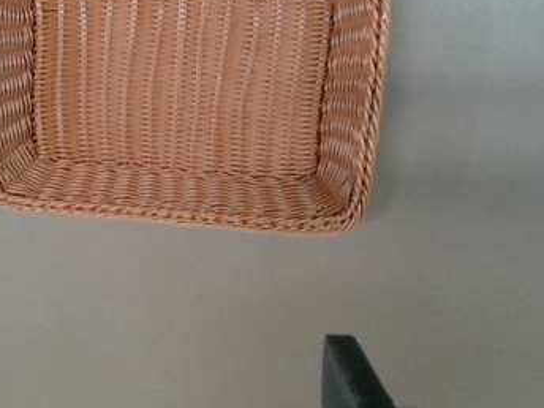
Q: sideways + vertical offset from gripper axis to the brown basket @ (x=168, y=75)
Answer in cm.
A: Left 0.3 cm, then up 8.3 cm.
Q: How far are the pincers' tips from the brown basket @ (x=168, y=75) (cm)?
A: 43.0 cm.
